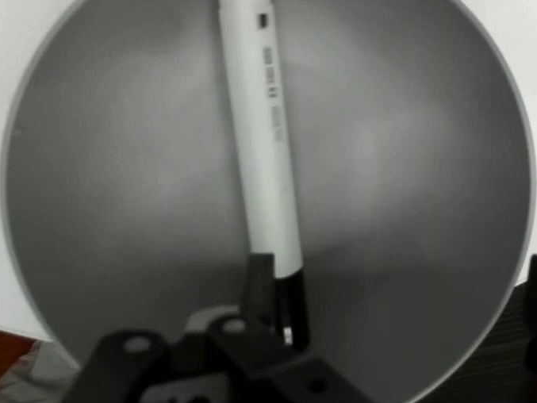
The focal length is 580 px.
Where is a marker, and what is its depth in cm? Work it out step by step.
Location: (251, 55)
Edges: (239, 167), (291, 161)
Apparent span = √((291 − 239)² + (167 − 161)²) = 52 px
Physical span ≈ 1.9 cm
Distance = focal length × physical span / apparent span = 580 × 1.9 / 52 = 21.2 cm
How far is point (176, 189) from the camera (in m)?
0.229
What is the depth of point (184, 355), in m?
0.119
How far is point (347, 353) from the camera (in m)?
0.226
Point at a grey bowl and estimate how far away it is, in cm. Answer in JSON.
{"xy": [402, 103], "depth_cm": 22.2}
